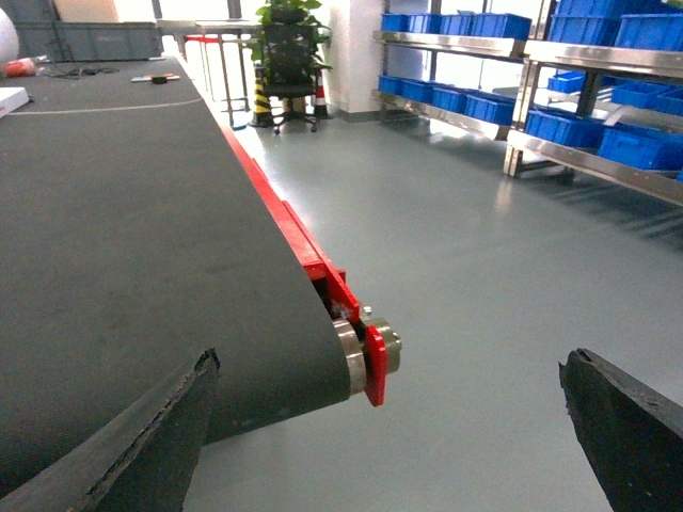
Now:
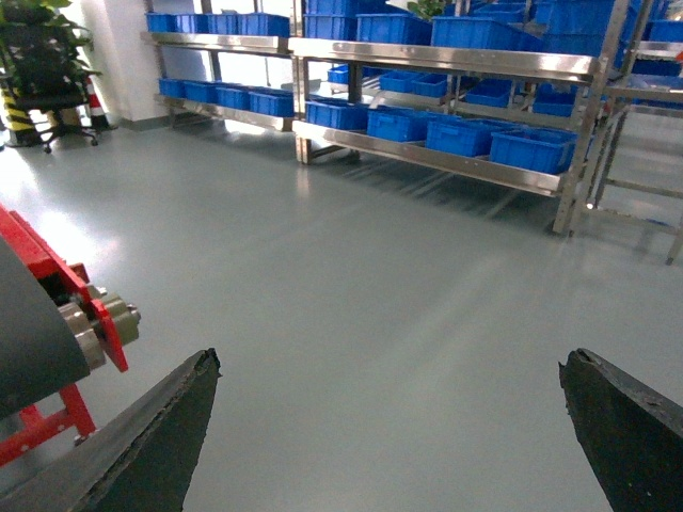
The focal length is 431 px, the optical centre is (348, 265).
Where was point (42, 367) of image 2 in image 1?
[314, 384]
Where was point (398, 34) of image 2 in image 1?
[676, 40]
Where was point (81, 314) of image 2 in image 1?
[353, 333]
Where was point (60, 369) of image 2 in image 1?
[327, 390]
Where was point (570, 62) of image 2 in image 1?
out of view
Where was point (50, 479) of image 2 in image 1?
on the gripper
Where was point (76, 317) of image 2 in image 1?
[349, 336]
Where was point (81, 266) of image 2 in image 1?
[344, 273]
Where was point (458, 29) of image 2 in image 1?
out of view
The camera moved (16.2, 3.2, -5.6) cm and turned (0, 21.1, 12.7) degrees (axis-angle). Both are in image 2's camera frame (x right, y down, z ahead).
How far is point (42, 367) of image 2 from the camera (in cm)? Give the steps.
Same point in image 1: (314, 384)
Lens distortion: small
Without the rotation = (314, 384) rotated by (0, -21.1, -12.7) degrees = (174, 419)
Shift in x = 174 - 42 = 132 px
Pixels from centre = 174 - 348 = -174 px
Depth = (focal length * move right - pixels from centre * move ahead) / shift = (431 * 16.2 - (-174) * (-5.6)) / 132 = (6982.2 - 974.4) / 132 = 6007.8 / 132 = 45.5 cm
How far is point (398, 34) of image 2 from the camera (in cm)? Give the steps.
Same point in image 1: (676, 40)
Lens distortion: small
Without the rotation = (676, 40) rotated by (0, -21.1, -12.7) degrees = (429, 35)
Shift in x = 429 - 398 = 31 px
Pixels from centre = 429 - 348 = 81 px
Depth = (focal length * move right - pixels from centre * move ahead) / shift = (431 * 16.2 - 81 * (-5.6)) / 31 = (6982.2 - (-453.6)) / 31 = 7435.8 / 31 = 239.9 cm
